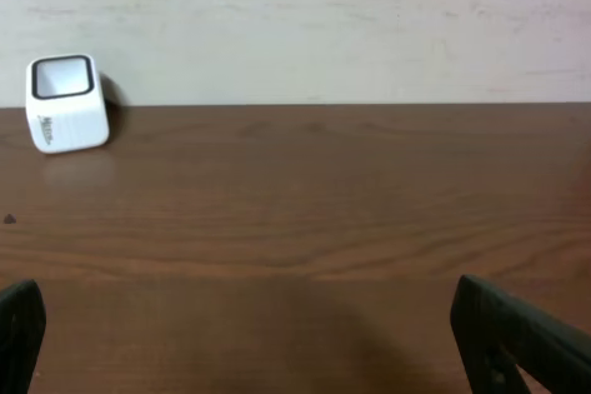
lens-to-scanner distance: 47.6 cm.
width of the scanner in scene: 8.9 cm.
